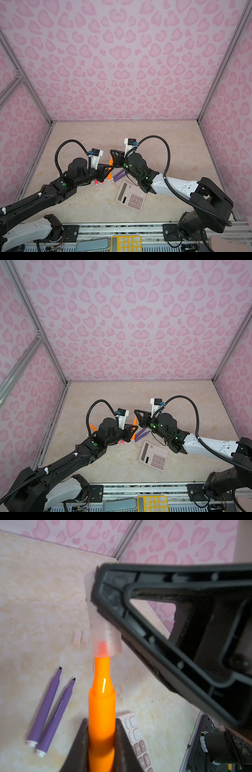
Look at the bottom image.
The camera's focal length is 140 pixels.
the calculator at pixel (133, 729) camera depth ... 29 centimeters.
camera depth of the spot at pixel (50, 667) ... 25 centimeters.
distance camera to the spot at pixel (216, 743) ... 39 centimeters.
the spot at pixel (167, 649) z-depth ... 7 centimeters.
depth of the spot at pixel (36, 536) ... 43 centimeters.
